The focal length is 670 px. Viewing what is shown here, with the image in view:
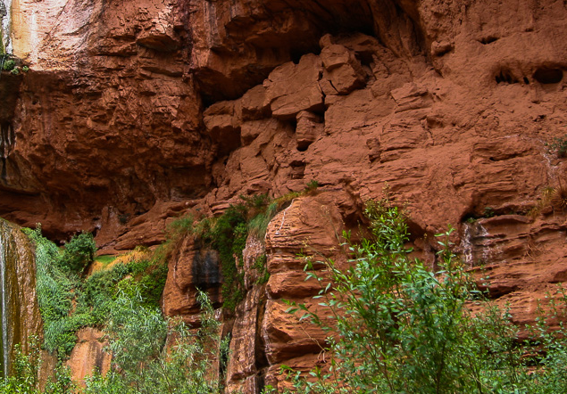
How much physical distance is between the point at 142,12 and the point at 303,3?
203 inches

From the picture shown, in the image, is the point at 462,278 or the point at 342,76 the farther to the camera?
the point at 342,76

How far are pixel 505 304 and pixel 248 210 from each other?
7485 mm

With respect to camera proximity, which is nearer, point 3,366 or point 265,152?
point 3,366

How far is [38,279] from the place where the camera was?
17495 mm

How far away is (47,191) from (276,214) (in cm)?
1041

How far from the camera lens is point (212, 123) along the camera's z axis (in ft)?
64.1

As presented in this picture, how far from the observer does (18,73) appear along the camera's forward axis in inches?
763

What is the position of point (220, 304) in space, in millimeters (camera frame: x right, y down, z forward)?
(-1490, 2494, 15632)

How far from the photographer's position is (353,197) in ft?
44.4

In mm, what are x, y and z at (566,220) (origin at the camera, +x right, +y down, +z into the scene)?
(4548, 360, 11370)

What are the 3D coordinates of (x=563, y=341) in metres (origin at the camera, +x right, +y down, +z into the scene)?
(3.15, 1.63, 8.05)

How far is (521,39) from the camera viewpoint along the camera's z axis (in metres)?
13.9

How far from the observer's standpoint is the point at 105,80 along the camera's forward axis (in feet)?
64.5

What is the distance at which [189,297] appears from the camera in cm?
1603

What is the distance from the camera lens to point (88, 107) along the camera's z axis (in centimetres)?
1977

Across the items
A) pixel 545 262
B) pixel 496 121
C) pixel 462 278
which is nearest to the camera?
pixel 462 278

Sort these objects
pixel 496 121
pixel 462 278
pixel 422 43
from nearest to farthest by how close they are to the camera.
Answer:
pixel 462 278 → pixel 496 121 → pixel 422 43

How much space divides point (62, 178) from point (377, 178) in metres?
11.6

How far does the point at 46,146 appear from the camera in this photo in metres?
20.1

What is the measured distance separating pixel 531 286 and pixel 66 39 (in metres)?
15.4

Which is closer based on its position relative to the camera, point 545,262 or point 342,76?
point 545,262

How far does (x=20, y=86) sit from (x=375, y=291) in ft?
56.2
